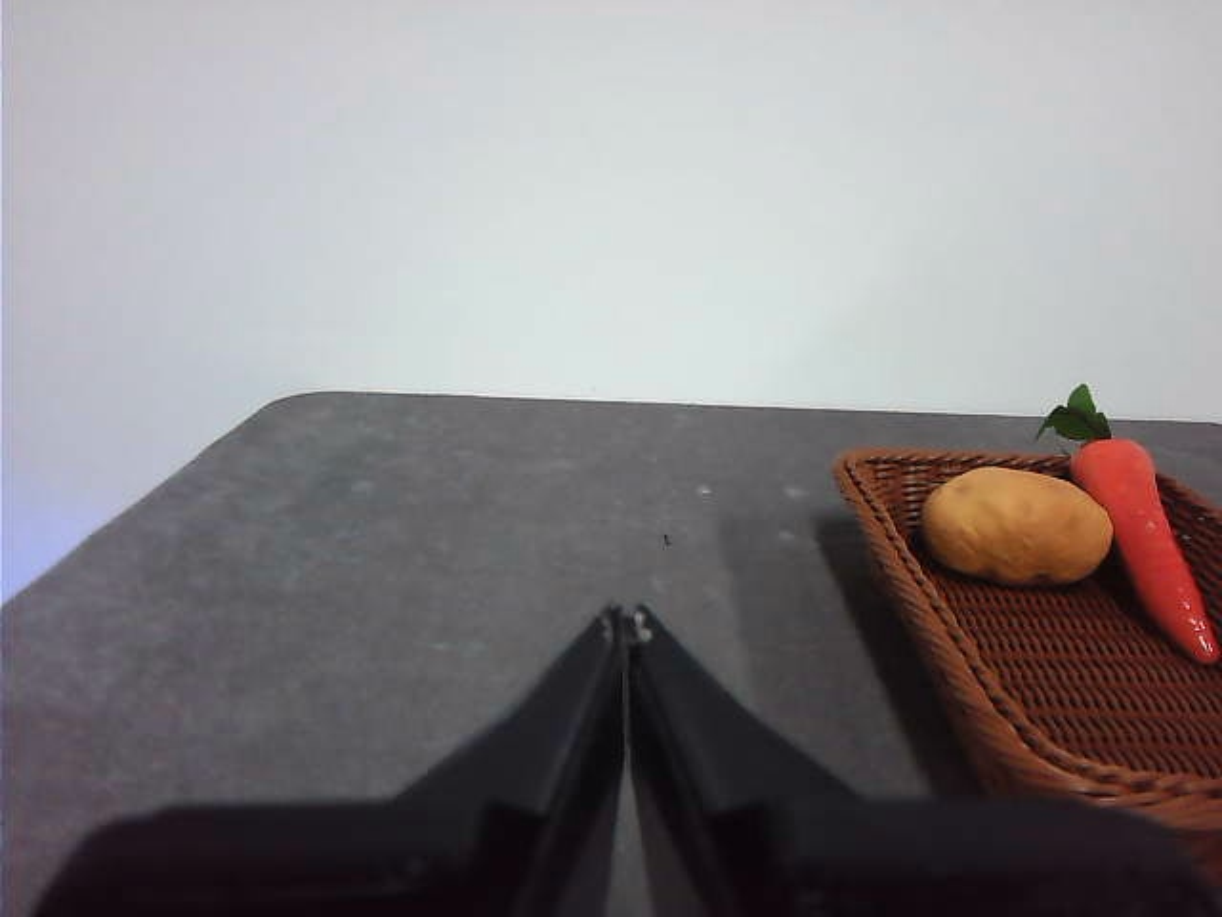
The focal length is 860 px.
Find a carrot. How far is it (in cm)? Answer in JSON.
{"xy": [1114, 469], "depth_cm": 47.6}
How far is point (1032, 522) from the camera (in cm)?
44.9
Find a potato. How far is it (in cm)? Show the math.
Location: (1007, 526)
Opposite edges: (1007, 584), (1025, 473)
Span in the image = √((1025 − 1007)² + (584 − 473)²) = 112 px
Actual span ≈ 6.0 cm
Depth = focal length × actual span ÷ span in the image = 860 × 6.0 ÷ 112 = 46.1 cm
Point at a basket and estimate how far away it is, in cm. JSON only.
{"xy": [1066, 696], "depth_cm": 38.4}
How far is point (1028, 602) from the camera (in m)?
0.46
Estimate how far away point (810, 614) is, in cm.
46.4
